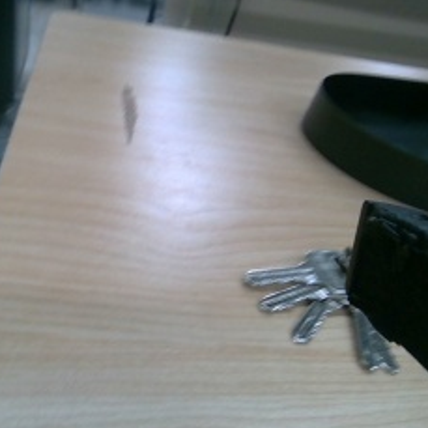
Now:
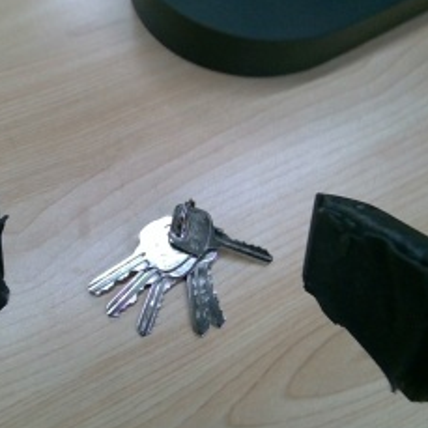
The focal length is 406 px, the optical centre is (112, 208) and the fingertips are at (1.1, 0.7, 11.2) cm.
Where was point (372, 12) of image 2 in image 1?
out of view
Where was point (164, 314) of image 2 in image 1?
[324, 334]
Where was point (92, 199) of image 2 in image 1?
[256, 221]
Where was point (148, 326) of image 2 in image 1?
[304, 337]
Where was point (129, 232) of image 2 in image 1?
[292, 256]
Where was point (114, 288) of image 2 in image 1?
[271, 288]
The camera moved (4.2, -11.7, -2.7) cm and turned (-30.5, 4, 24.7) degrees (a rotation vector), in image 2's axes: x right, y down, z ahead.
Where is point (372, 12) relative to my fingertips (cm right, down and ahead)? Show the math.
Same point in image 1: out of view, so can't triangulate
Depth ≈ 20.7 cm
Right of the camera ≈ 13.5 cm
Down from the camera ≈ -10.2 cm
Offset = (right, down, depth) - fingertips = (13.5, -10.2, 20.7) - (1.1, 0.7, 11.2) = (12.4, -10.9, 9.5) cm
Is that point where the fingertips would close? no
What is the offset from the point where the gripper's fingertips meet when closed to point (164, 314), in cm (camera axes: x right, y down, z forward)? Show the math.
Same point in image 1: (324, 334)
Lens distortion: small
Without the rotation = (324, 334) rotated by (30.5, -4, -24.7) degrees = (282, 23)
Shift in y = 23 - 314 = -291 px
Pixels from centre = 23 - 208 = -185 px
Depth = (focal length * move down - pixels from centre * move ahead) / shift = (406 * (-11.7) - (-185) * (-2.7)) / (-291) = (-4750.2 - 499.5) / (-291) = -5249.7 / (-291) = 18.0 cm
Right of the camera = (x - centre x) * depth / focal length = (164 - 112) * 18.0 / 406 = 2.3 cm
Down from the camera = (y - centre y) * depth / focal length = (314 - 208) * 18.0 / 406 = 4.7 cm
Offset = (right, down, depth) - fingertips = (2.3, 4.7, 18.0) - (1.1, 0.7, 11.2) = (1.2, 4.0, 6.8) cm
Is that point where the fingertips would close? no
